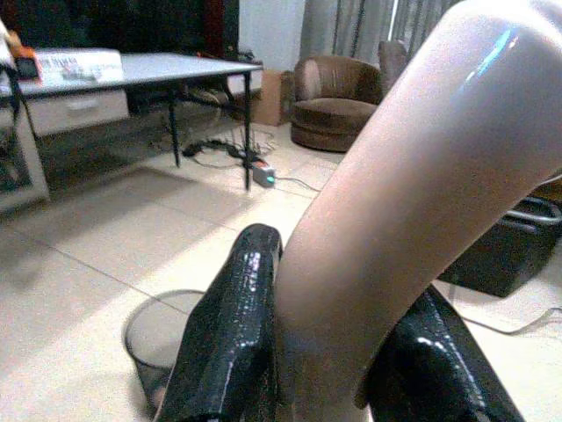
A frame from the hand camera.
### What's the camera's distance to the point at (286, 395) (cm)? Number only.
6.6

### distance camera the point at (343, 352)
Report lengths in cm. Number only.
6.2

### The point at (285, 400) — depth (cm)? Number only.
6.7

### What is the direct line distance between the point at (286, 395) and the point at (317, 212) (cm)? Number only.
3.5

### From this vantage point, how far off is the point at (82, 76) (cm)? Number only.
104.9

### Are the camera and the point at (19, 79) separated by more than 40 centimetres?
Yes.

